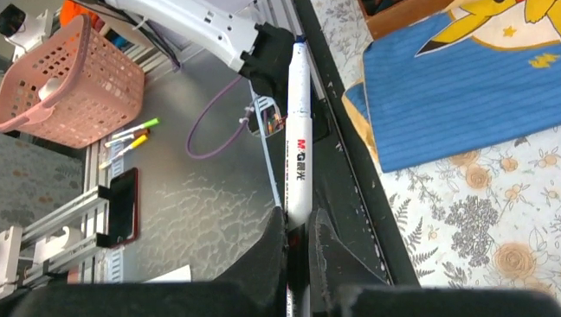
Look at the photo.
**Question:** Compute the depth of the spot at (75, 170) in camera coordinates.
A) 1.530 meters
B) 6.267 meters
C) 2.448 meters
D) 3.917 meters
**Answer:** C

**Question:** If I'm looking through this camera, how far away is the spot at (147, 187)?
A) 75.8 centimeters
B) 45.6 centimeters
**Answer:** A

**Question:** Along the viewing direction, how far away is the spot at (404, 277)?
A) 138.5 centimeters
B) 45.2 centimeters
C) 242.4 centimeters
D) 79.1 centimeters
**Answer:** B

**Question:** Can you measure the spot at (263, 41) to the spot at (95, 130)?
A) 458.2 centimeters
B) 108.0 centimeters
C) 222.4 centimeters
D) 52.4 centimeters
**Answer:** D

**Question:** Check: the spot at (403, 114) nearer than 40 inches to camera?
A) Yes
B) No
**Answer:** A

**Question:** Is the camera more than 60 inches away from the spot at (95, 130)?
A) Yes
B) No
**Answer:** B

